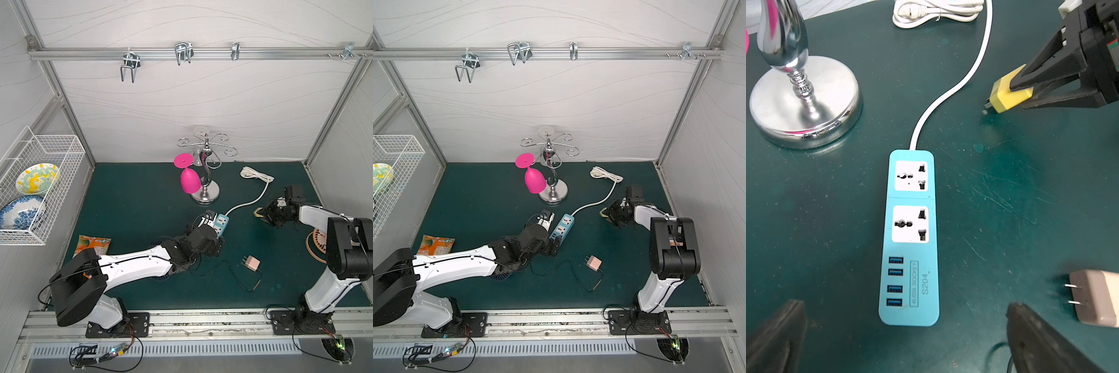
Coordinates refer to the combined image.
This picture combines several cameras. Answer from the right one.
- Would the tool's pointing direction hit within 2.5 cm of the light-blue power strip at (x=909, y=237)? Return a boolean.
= False
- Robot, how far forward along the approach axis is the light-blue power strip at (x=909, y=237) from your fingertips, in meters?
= 0.097
